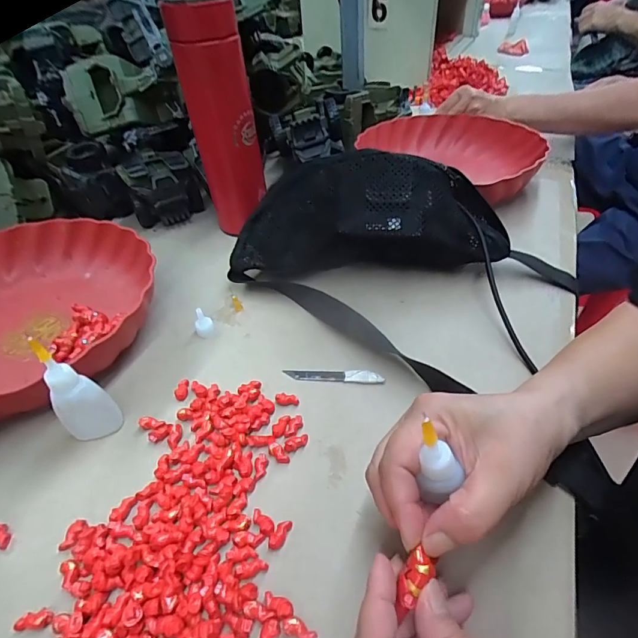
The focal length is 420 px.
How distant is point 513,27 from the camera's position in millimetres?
1423

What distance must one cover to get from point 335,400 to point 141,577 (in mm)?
167

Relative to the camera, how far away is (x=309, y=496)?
0.880ft

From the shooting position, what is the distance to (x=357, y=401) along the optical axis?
1.057 feet

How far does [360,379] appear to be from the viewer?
33.3 centimetres

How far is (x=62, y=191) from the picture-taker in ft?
1.68

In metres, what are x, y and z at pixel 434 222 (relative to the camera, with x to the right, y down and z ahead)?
(0.105, -0.086, 0.379)

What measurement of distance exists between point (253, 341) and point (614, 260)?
2.337 ft

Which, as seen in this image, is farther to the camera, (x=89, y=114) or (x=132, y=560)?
(x=89, y=114)

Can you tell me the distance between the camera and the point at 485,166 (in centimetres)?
62.0

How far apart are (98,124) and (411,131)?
1.390ft

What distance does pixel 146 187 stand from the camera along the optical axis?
1.660 feet

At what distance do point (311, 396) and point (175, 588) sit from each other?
15.4 centimetres

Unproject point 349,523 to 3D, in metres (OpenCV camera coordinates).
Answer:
(0.019, 0.128, 0.254)

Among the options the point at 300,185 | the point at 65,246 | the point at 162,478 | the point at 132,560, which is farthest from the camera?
the point at 65,246

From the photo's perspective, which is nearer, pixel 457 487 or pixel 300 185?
pixel 457 487

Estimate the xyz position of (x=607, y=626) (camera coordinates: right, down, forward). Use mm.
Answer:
(143, 152, 193)

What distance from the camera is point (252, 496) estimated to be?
0.27m

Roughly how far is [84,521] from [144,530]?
1.77 inches

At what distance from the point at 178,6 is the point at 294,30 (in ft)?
5.09

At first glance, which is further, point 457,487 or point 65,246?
point 65,246

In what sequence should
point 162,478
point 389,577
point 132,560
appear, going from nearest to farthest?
point 389,577 < point 132,560 < point 162,478

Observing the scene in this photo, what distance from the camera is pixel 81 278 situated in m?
0.46
